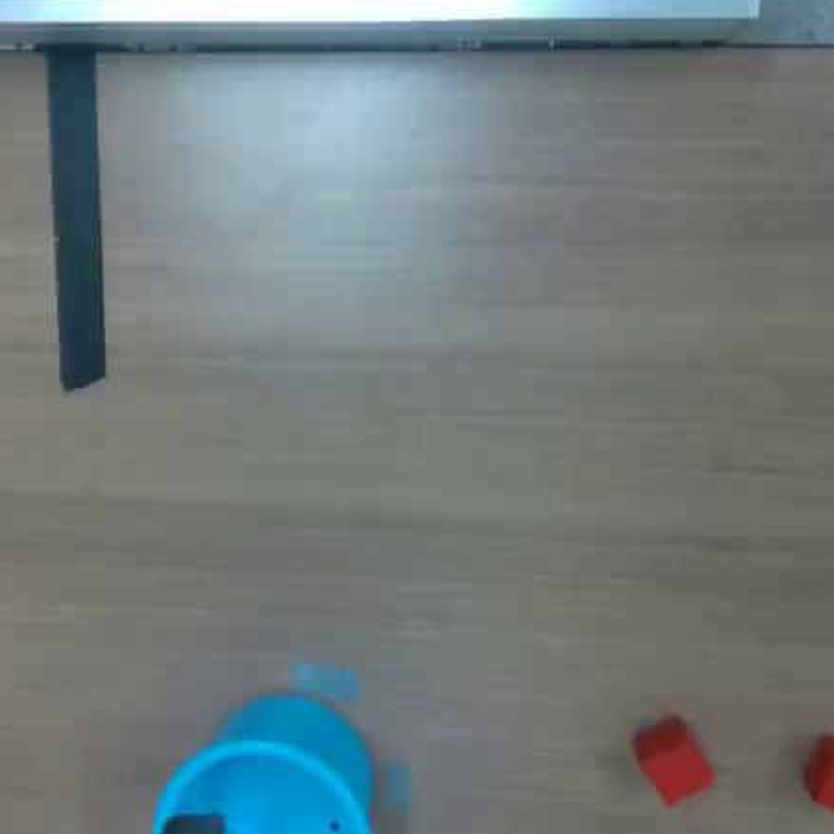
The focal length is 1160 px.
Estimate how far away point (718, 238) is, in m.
0.514
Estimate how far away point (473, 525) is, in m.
0.555
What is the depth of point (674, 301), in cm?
52.2
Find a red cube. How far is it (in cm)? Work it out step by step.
Pixel: (670, 754)
Endpoints: (647, 774), (699, 746)
Apparent size = √((699 − 647)² + (774 − 746)²) = 59 px
Real size ≈ 2.7 cm
Depth = focal length × real size / apparent size = 1160 × 2.7 / 59 = 53.1 cm
